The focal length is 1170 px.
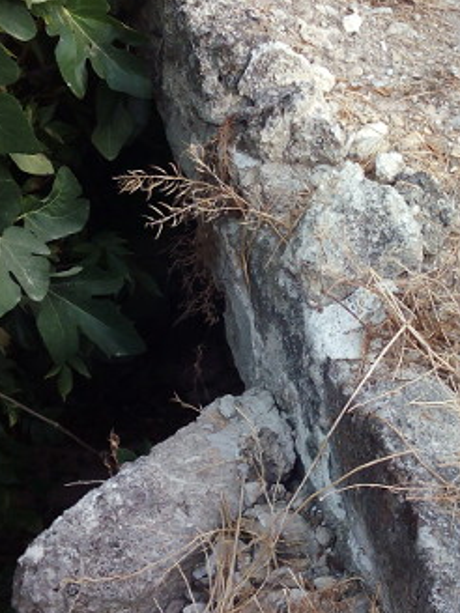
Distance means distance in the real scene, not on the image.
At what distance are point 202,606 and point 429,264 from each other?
798 mm

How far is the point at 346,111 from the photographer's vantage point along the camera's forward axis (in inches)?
100.0

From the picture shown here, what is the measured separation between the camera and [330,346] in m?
2.22

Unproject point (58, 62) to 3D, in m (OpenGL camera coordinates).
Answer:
(-0.37, 0.53, -2.56)

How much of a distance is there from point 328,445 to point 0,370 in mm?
954

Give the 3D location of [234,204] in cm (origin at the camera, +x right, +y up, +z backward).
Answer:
(1, 22, -254)

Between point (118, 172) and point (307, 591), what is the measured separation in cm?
147

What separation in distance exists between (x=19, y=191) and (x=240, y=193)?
0.48 meters

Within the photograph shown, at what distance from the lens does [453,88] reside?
269cm

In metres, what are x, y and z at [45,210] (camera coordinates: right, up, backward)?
(-0.41, 0.21, -2.63)

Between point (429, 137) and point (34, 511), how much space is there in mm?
1411

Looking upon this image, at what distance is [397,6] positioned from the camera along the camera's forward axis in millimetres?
2913

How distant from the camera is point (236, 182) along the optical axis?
8.31 feet

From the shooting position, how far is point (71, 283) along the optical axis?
109 inches

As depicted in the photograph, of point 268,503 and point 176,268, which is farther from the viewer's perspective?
point 176,268

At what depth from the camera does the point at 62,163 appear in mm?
3004

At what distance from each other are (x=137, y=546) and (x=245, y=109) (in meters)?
0.97

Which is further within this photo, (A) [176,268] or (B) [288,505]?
(A) [176,268]

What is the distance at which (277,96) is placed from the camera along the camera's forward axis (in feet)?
8.23

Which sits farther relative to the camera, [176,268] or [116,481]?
[176,268]

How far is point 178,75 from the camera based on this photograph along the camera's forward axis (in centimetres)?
280
